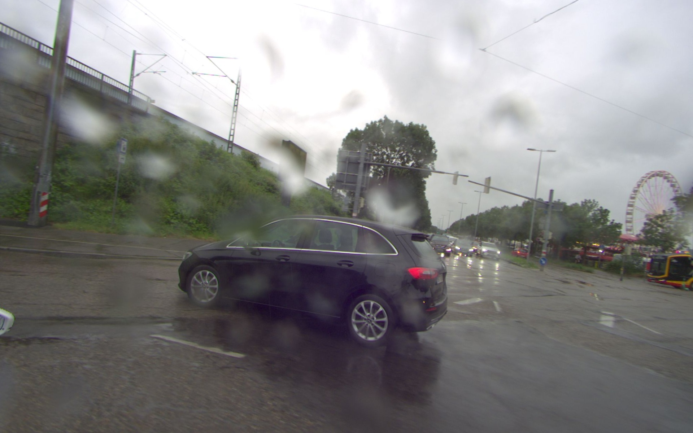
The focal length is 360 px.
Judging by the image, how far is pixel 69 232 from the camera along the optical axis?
12.4 metres

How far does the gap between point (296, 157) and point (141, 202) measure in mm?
12517

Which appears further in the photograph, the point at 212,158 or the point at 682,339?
the point at 212,158

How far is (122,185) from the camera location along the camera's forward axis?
1593 cm

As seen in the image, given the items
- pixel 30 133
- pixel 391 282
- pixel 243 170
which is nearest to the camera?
pixel 391 282

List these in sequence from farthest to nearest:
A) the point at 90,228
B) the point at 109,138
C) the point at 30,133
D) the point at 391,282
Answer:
the point at 109,138, the point at 30,133, the point at 90,228, the point at 391,282

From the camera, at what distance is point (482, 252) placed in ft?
119

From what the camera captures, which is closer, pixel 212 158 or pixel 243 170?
pixel 212 158

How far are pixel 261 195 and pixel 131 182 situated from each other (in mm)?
7252

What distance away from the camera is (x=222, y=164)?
22.7 meters

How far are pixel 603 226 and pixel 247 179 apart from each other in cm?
5042

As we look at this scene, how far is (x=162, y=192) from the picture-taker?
1708 centimetres

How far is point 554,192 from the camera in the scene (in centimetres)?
2841

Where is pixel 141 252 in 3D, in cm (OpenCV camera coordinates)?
(-636, 77, 1097)

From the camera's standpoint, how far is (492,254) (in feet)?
117

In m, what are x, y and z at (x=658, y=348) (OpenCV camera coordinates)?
(5.32, 2.03, 6.12)

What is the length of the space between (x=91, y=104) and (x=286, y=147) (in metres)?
11.2

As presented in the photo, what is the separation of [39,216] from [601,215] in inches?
2404

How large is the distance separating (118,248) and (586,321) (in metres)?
12.8

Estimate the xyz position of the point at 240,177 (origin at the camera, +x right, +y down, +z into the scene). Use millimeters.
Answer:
(-7172, -3117, 23729)

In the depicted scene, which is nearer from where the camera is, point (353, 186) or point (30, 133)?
point (30, 133)

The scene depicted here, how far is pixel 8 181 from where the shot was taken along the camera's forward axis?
48.2ft

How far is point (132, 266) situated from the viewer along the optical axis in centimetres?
854
